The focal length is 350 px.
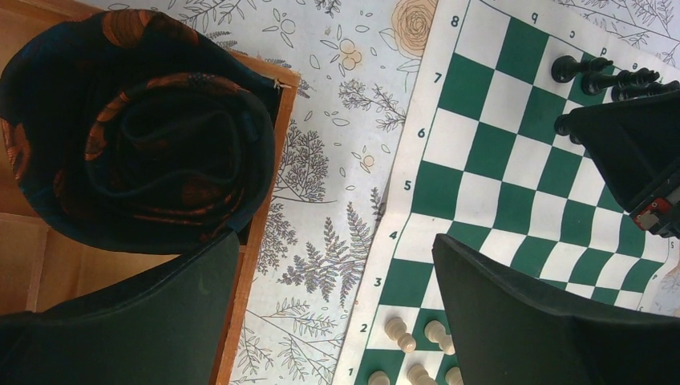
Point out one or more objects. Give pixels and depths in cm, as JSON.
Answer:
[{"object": "dark rolled pouch", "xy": [135, 135], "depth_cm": 13.6}]

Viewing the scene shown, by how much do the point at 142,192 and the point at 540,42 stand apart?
0.272 meters

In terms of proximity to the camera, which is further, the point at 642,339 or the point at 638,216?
the point at 638,216

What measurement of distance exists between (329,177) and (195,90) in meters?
0.105

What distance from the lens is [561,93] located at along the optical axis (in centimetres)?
26.3

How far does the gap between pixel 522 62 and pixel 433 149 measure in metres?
0.093

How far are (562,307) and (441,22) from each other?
20.4 centimetres

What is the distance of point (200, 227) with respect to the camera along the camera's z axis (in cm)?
15.7

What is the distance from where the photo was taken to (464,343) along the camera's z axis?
112 mm

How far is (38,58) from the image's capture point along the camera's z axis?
0.107 m

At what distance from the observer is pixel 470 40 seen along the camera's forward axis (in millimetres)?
230

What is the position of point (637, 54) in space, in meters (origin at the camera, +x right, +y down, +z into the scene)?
(0.239, -0.115, 0.276)

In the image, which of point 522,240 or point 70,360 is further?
point 522,240

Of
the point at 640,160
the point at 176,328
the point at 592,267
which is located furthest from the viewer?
the point at 592,267

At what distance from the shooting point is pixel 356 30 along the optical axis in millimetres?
208

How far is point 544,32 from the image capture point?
0.246m

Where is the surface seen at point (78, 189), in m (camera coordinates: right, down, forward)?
(-0.101, -0.003, 0.131)

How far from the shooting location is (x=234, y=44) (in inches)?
7.49
